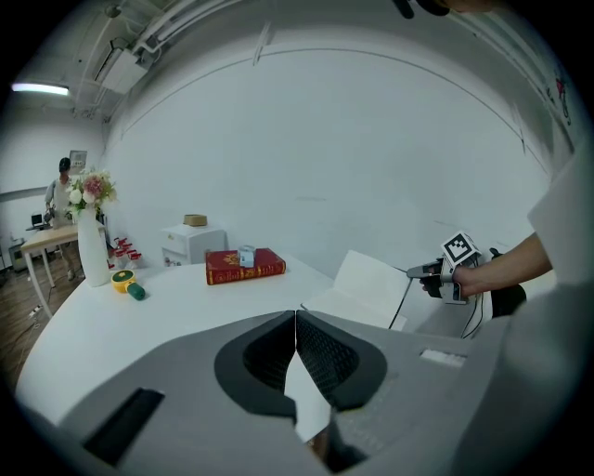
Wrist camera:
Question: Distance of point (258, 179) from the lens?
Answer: 756 mm.

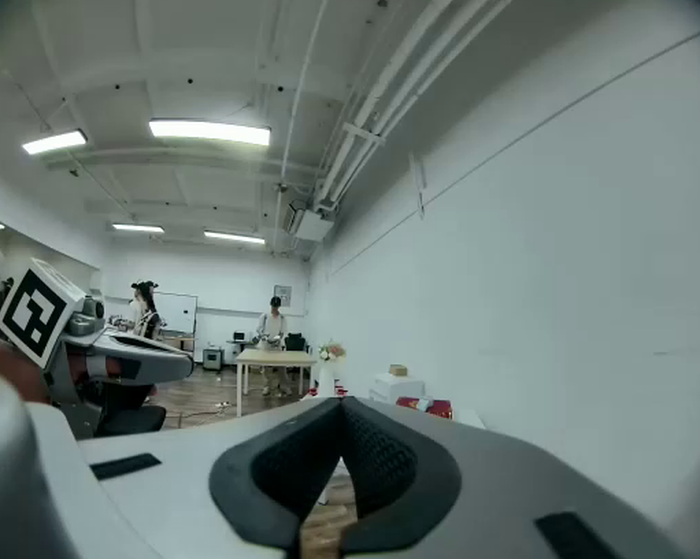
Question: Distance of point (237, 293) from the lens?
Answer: 5077 mm.

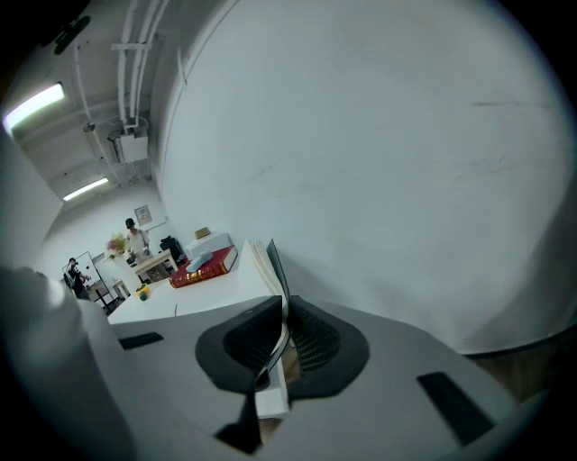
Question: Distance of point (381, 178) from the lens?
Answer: 301 mm.

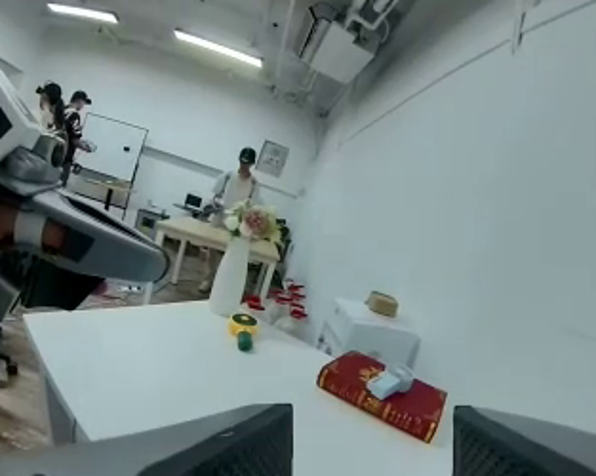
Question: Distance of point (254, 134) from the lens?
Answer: 5240 mm.

